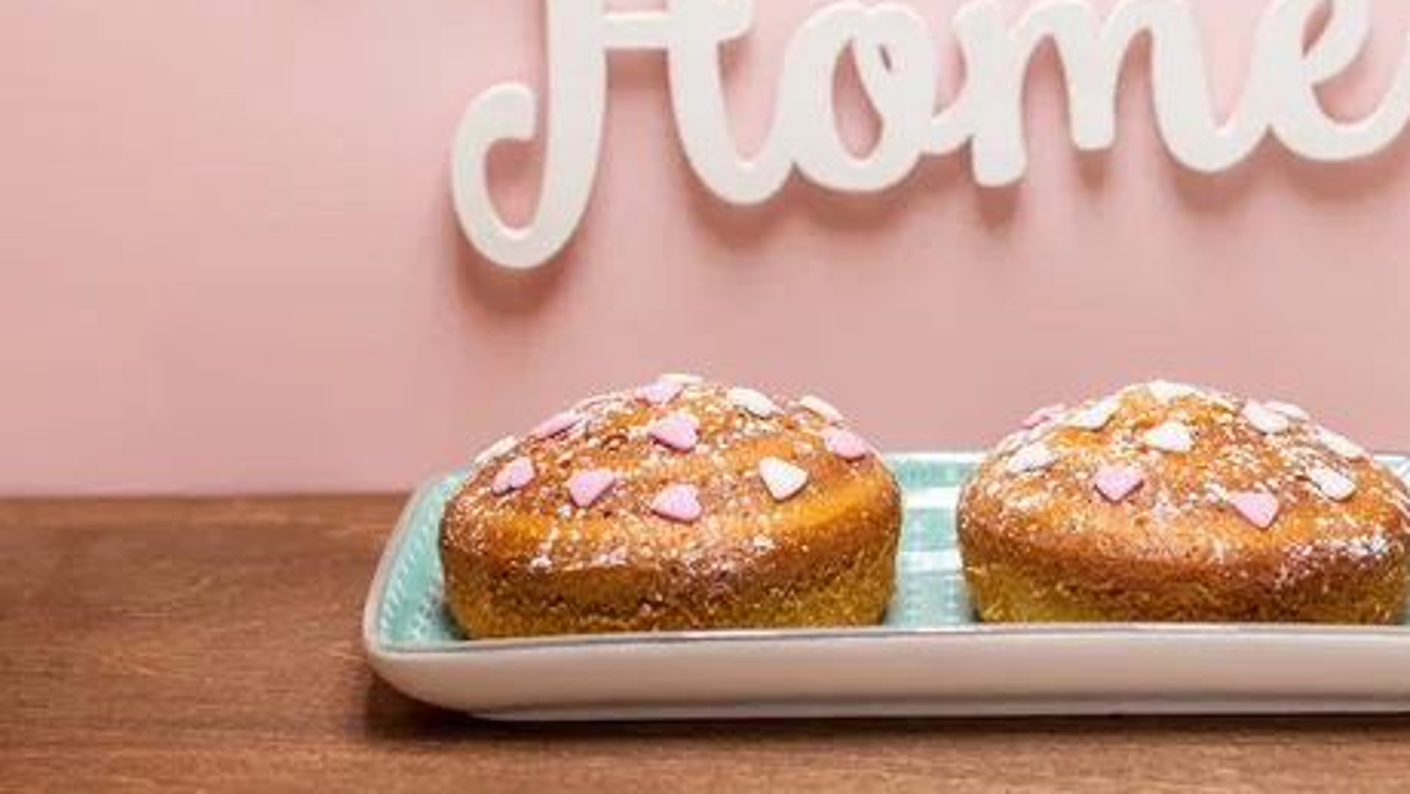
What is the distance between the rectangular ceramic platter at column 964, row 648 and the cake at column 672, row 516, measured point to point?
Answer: 7.1 cm.
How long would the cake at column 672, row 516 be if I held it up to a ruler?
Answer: 10.0 cm.
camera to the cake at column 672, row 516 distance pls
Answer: 73.4 cm.
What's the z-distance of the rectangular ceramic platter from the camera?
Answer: 71.4 cm.
